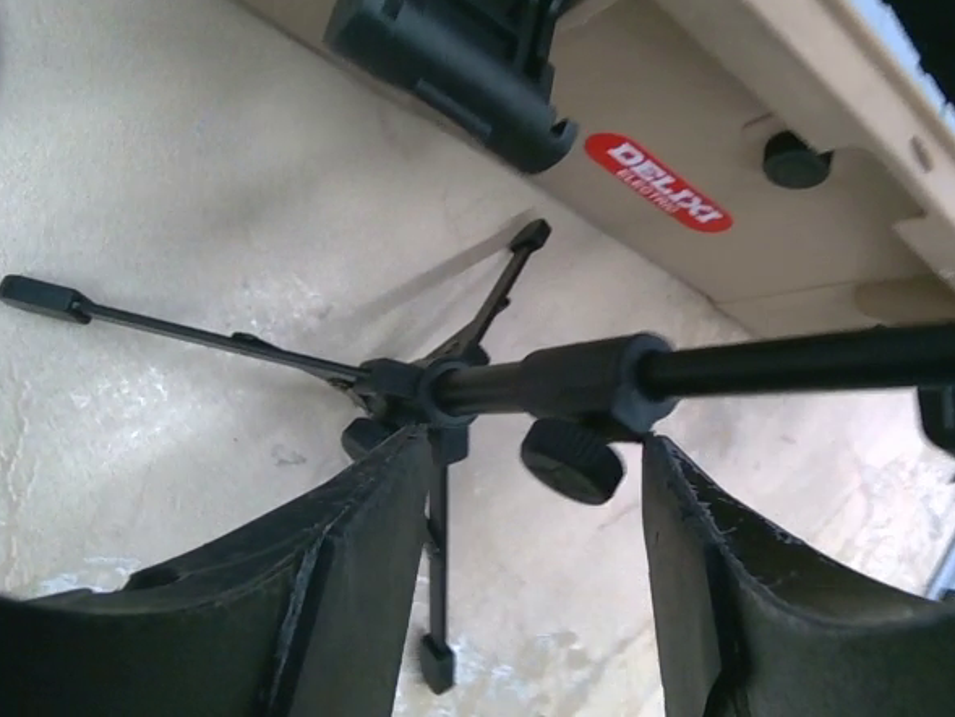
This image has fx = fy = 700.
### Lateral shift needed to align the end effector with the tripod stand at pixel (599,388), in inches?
It comes to 0.5 in to the right.

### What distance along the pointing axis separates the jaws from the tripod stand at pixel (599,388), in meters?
The tripod stand at pixel (599,388) is 0.006 m ahead.

